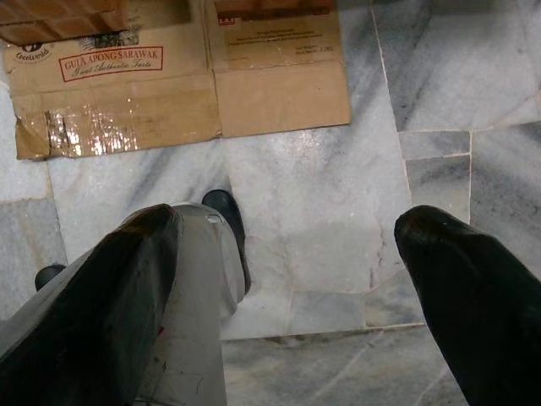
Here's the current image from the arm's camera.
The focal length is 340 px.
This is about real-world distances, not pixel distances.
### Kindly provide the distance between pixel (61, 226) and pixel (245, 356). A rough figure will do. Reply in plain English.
Measured point to point, pixel (61, 226) and pixel (245, 356) are 16 inches apart.

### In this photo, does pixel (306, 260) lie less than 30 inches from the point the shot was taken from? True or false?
True

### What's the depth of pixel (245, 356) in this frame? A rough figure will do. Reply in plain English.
In camera coordinates, pixel (245, 356) has a depth of 24 inches.

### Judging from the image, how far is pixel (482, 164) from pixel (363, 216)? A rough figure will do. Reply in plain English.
A string stretched from pixel (482, 164) to pixel (363, 216) would measure 9 inches.

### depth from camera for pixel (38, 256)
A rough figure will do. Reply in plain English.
Pixel (38, 256) has a depth from the camera of 23 inches.

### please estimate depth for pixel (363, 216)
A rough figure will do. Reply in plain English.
From the lens, pixel (363, 216) is about 24 inches away.

